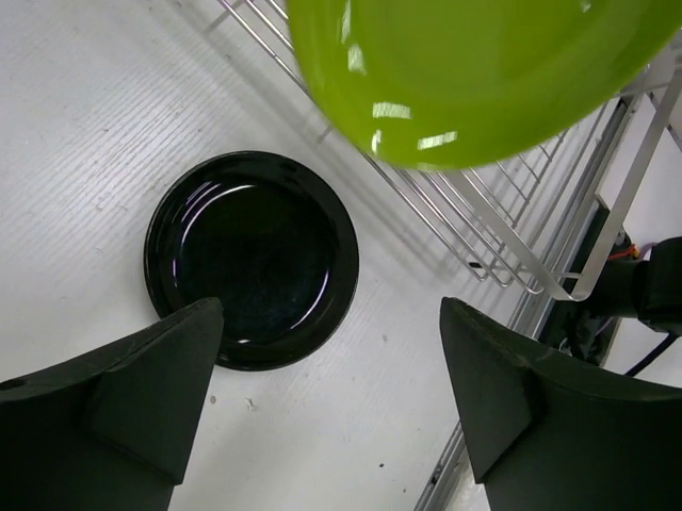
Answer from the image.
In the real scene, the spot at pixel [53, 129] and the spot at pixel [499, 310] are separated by 0.391 m, point to point.
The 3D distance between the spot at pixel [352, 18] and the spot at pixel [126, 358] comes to 0.120 m.
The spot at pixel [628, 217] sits 0.527 m from the camera.
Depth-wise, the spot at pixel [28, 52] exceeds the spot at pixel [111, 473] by 0.157 m.
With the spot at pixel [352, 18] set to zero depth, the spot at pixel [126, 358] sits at -0.043 m.
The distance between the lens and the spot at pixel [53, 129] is 0.243 m.
